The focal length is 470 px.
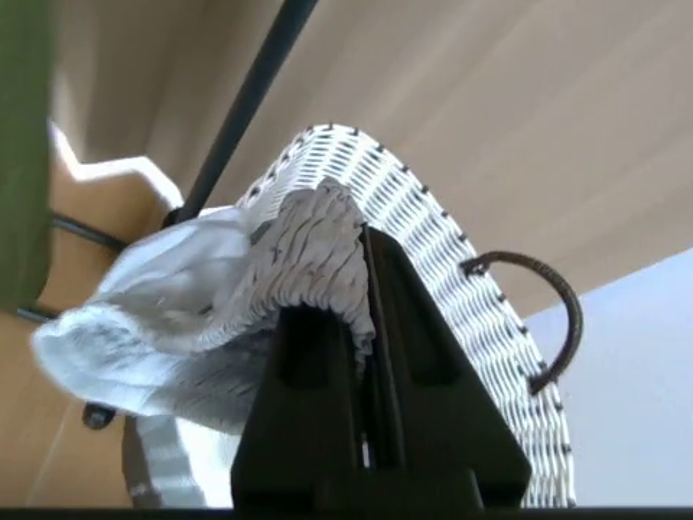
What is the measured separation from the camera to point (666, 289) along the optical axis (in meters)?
0.92

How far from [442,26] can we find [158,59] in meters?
0.42

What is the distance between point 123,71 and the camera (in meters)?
0.70

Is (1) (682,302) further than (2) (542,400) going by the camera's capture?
Yes

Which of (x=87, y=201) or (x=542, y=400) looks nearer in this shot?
(x=542, y=400)

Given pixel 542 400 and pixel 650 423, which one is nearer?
pixel 542 400

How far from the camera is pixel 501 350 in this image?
52.0 cm

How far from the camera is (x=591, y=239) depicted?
3.157ft

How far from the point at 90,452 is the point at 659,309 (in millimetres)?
1000

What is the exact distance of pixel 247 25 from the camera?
63.9 cm

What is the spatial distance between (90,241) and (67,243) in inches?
1.31

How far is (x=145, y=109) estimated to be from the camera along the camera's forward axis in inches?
30.20

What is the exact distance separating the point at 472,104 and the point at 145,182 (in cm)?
58.2

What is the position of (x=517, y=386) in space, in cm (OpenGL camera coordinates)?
(18.0, -13.3, -50.4)

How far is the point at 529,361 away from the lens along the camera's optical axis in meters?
0.50

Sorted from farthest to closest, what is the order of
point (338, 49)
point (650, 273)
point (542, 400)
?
point (650, 273) > point (338, 49) > point (542, 400)

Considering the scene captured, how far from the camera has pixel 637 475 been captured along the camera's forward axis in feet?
2.78

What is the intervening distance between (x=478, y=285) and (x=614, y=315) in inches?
23.63

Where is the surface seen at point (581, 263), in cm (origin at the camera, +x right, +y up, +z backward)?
(49.1, -0.8, -101.1)

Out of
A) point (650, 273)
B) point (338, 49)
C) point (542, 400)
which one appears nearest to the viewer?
point (542, 400)

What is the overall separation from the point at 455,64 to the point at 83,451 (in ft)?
2.53

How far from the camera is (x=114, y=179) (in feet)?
2.57

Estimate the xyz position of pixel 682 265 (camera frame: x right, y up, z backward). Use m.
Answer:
(0.616, -0.009, -0.893)
